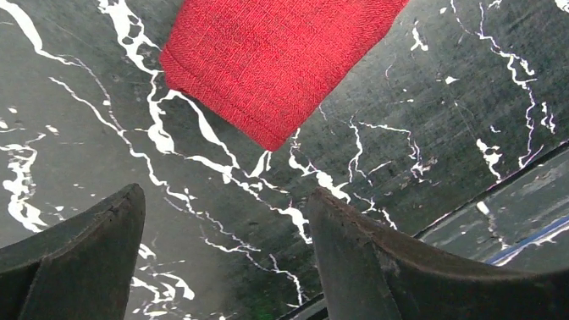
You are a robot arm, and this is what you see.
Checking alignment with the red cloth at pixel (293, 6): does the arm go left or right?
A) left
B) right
B
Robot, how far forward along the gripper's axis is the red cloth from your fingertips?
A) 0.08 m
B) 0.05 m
A
